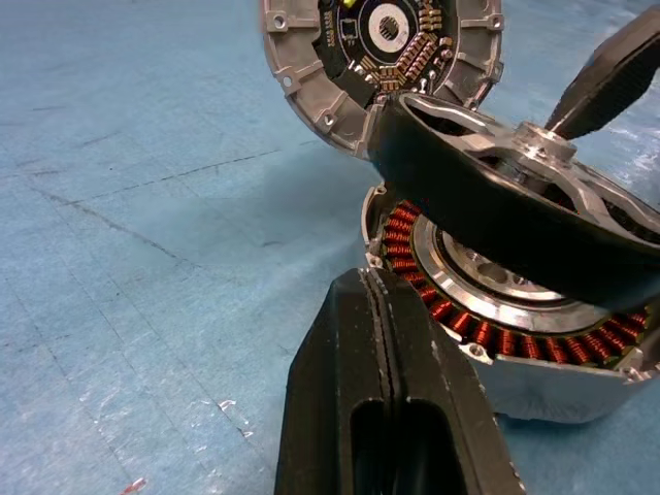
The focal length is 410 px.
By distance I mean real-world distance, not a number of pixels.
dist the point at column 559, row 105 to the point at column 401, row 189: 82 millimetres
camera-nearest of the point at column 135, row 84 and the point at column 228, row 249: the point at column 228, row 249
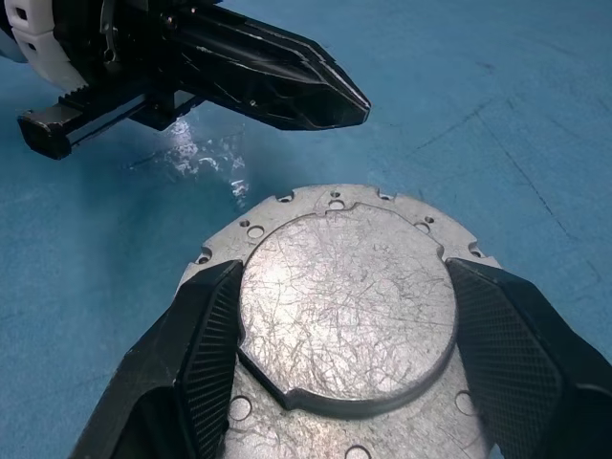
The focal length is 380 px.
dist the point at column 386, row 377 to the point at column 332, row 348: 13 millimetres
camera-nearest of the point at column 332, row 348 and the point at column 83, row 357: the point at column 332, row 348
